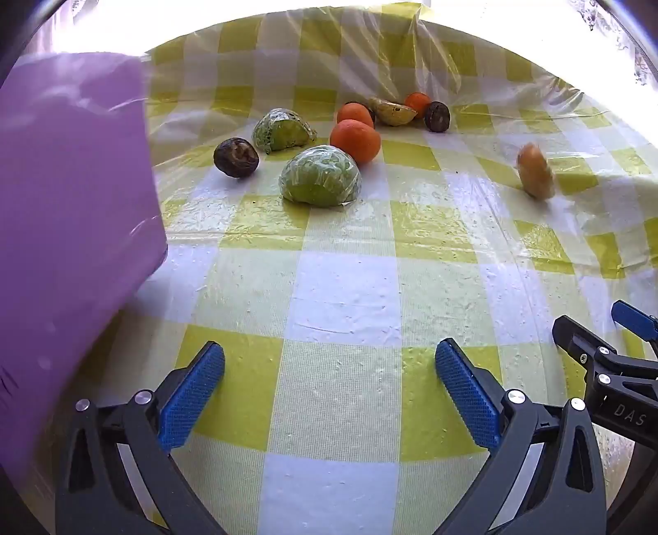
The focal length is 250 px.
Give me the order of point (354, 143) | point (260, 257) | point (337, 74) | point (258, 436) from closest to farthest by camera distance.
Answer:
point (258, 436) < point (260, 257) < point (354, 143) < point (337, 74)

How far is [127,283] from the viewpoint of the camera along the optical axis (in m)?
0.10

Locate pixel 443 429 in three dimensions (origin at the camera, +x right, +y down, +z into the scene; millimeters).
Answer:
(52, 71, 92)

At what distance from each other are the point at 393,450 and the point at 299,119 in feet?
0.91

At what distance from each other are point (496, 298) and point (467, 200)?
0.10 metres

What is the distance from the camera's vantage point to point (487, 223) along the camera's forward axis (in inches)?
6.74

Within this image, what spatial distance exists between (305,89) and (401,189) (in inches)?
8.40

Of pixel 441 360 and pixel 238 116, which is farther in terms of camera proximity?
pixel 238 116

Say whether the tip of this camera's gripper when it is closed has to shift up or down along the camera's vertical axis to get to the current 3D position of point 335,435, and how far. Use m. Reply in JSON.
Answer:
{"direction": "down", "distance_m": 0.035}

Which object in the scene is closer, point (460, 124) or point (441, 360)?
point (441, 360)

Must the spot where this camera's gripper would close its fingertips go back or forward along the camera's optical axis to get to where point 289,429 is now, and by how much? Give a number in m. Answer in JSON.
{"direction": "back", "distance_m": 0.036}

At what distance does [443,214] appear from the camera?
0.17m

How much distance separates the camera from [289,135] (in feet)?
0.73

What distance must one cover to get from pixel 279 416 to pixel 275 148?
23.2 cm

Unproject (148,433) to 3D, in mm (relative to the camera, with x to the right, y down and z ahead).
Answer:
(-50, 44, 46)

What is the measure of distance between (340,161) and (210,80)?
27.3cm

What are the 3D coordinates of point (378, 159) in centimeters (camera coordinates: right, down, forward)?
(4.5, -10.8, 22.2)

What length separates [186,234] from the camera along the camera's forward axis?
0.17 meters

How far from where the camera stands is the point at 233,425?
94 millimetres

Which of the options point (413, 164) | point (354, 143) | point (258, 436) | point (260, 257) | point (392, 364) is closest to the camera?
point (258, 436)

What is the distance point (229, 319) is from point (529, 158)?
0.29 metres

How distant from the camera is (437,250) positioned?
0.504ft

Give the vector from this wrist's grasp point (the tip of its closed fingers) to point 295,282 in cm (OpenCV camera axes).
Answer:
(-2.0, -2.9, 1.0)

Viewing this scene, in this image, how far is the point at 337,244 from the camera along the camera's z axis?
0.514 feet

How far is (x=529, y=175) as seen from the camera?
0.598 feet

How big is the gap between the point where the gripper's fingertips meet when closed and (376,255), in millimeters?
57
